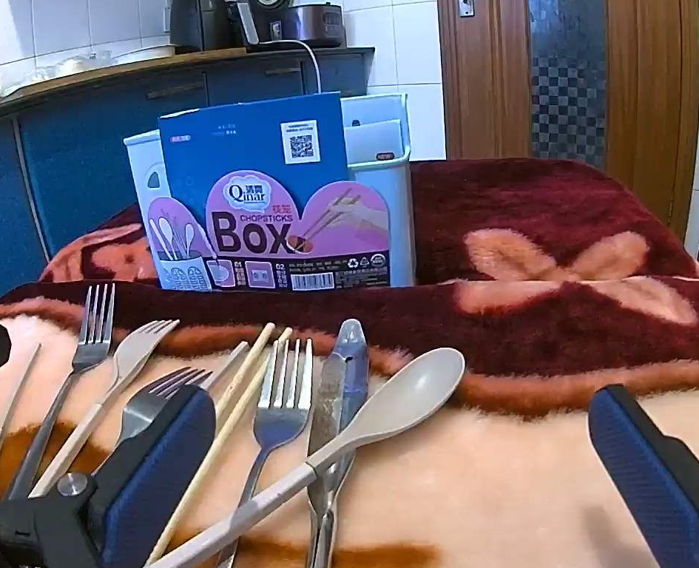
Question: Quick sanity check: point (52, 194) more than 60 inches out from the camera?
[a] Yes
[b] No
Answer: [b]

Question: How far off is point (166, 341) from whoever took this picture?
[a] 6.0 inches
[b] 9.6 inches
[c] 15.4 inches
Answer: [b]

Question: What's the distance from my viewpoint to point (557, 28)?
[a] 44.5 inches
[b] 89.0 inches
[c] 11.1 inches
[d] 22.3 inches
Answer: [a]

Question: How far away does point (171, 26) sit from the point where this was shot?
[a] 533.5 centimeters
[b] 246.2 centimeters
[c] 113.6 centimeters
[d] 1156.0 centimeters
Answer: [c]

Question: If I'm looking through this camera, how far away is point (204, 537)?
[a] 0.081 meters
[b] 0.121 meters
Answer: [b]

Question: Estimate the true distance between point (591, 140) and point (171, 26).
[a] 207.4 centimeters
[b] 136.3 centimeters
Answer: [b]

